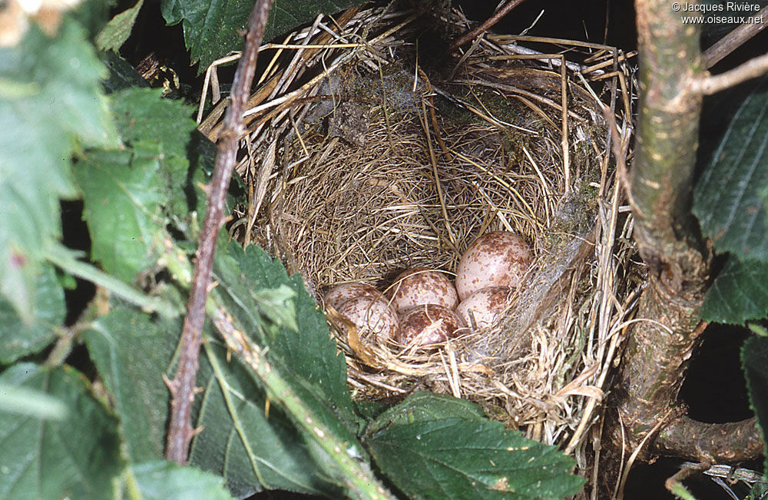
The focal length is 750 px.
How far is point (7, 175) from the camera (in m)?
0.12
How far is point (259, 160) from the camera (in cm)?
28.7
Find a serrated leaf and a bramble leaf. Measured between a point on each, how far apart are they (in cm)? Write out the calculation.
Serrated leaf: pixel (284, 341), depth ≈ 20.4 cm
Bramble leaf: pixel (139, 182), depth ≈ 15.2 cm
Gap in the image plane ≈ 4.5 cm
Depth gap = 20.4 − 15.2 = 5.2 cm
Total distance = √(gap in the image plane² + depth gap²) = √(4.5² + 5.2²) = 6.9 cm
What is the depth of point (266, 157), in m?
0.29
